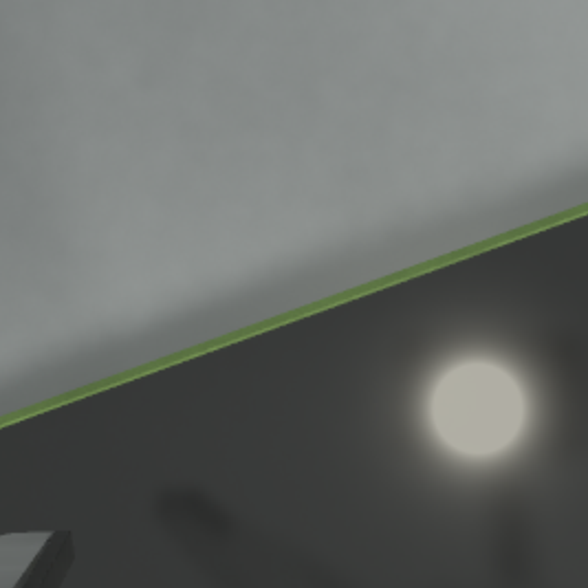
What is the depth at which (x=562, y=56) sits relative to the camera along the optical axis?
5.28 inches

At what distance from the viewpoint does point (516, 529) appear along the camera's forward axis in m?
0.120

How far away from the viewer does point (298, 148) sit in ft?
0.465

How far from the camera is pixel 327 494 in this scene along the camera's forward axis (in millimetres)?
126

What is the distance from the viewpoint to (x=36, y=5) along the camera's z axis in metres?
0.155

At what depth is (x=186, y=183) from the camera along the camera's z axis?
145 millimetres

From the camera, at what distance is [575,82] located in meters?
0.133

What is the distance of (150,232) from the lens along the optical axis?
0.146 meters
